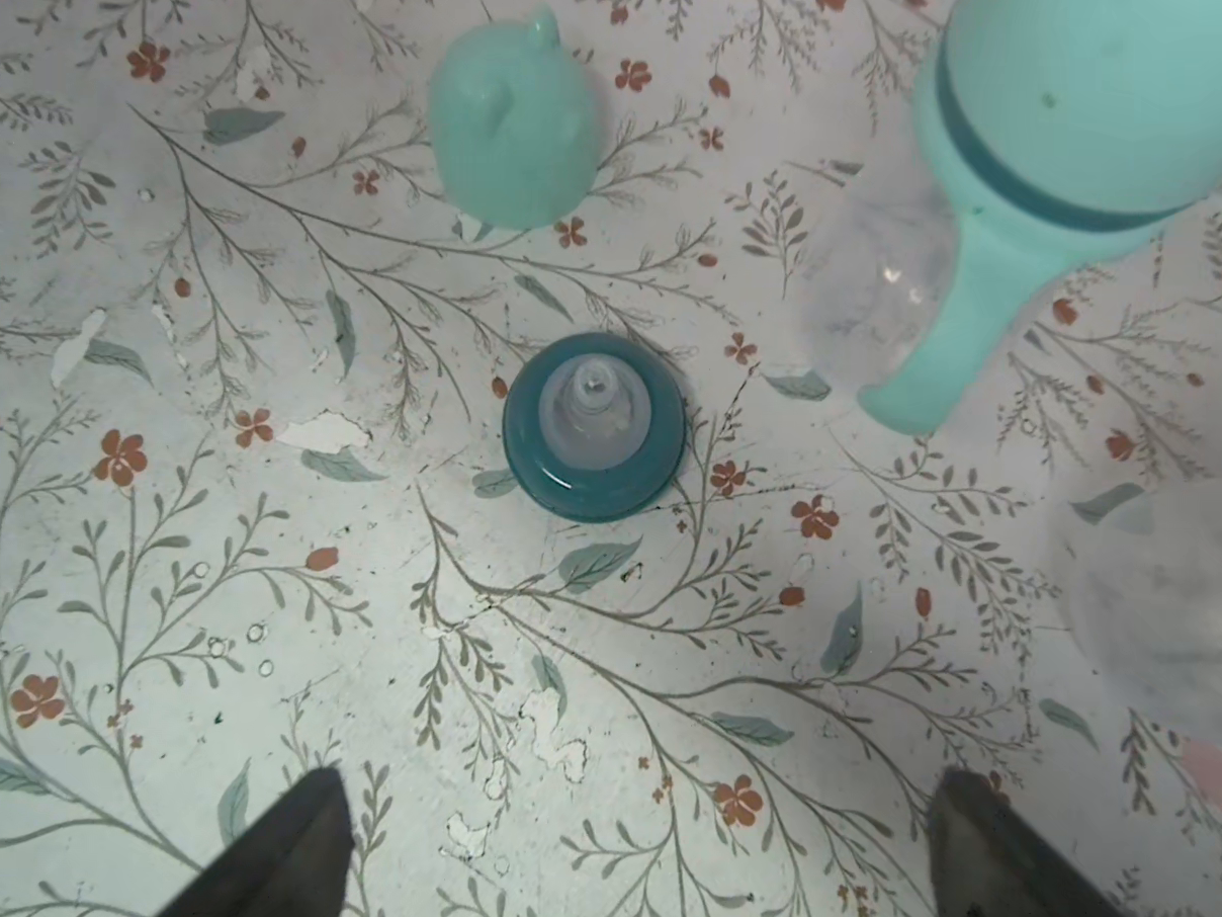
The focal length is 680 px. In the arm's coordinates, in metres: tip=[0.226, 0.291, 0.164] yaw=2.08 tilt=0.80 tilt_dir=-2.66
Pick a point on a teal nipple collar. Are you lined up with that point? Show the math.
Teal nipple collar: pixel (591, 424)
Going straight down, the gripper lands at: (629, 738)
Offset right in the picture ≈ -0.015 m
Offset up in the picture ≈ 0.093 m
Picture right, in the arm's axes = (cos(yaw), sin(yaw)) = (cos(2.08), sin(2.08)) = (-0.487, 0.873)
Picture up, in the arm's axes = (-sin(yaw), cos(yaw)) = (-0.873, -0.487)
Move = offset right × picture right + offset up × picture up = -0.015 × (-0.487, 0.873) + 0.093 × (-0.873, -0.487) = (-0.074, -0.058) m
Target = tip + move = (0.226, 0.291) + (-0.074, -0.058) = (0.152, 0.233) m
Length of the move = √((-0.074)² + (-0.058)²) = 0.094 m
Lined up (within 0.02 m)? 0.094 ≥ 0.02, so no
